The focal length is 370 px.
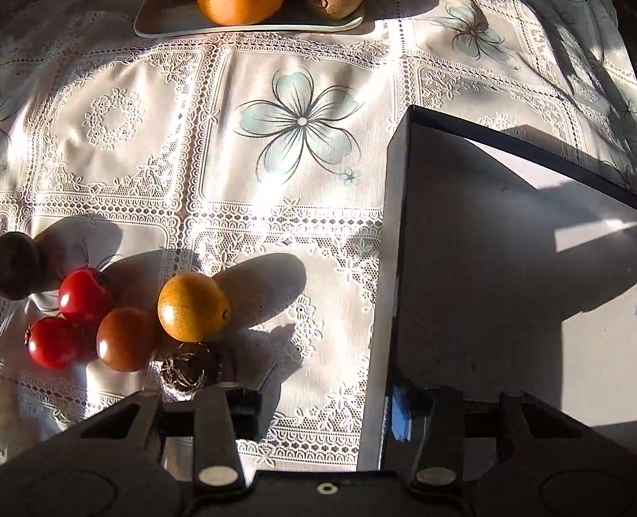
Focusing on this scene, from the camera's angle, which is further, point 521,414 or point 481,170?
point 481,170

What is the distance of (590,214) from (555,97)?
101mm

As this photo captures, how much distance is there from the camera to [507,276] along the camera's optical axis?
0.188m

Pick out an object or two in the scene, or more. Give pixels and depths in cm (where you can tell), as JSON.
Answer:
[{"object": "orange-brown fruit", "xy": [126, 338], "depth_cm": 17.3}, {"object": "dark round fruit", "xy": [12, 263], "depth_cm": 17.2}, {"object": "dark box", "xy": [390, 251]}, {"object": "wrinkled brown fruit", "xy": [188, 368], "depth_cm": 17.0}, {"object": "white plate", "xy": [161, 22], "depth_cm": 23.5}]

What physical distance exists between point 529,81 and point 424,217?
16.7 centimetres

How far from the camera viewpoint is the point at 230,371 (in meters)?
0.180

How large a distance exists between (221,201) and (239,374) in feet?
0.325

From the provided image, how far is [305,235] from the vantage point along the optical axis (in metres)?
0.209

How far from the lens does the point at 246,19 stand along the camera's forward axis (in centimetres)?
22.0

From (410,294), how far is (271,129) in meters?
0.125

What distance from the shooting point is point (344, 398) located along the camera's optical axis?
0.183m

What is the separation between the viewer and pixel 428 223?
18.9cm

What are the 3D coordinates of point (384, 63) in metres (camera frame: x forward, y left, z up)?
(0.228, -0.044, 0.134)

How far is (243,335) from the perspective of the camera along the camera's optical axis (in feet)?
0.640

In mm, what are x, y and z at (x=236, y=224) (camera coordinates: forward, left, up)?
(212, 48, 20)

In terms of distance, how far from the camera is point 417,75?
0.215m

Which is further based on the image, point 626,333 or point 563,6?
point 563,6

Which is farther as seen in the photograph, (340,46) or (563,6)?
(563,6)
